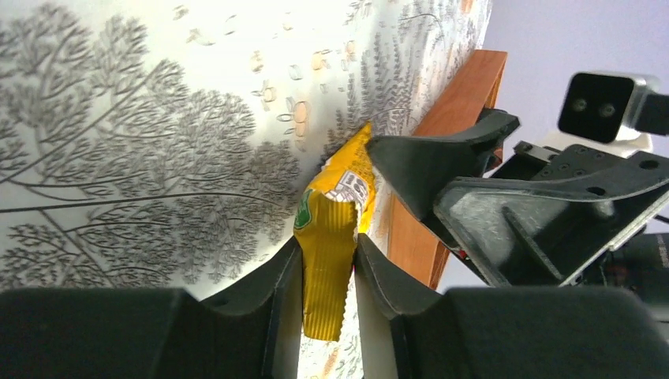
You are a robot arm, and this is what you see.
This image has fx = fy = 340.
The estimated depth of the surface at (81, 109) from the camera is 74 mm.
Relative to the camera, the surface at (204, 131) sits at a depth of 106 mm.
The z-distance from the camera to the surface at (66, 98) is 71 mm.
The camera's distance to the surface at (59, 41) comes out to 68 mm.
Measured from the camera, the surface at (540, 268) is 167 mm away.
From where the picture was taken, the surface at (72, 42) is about 70 mm away.
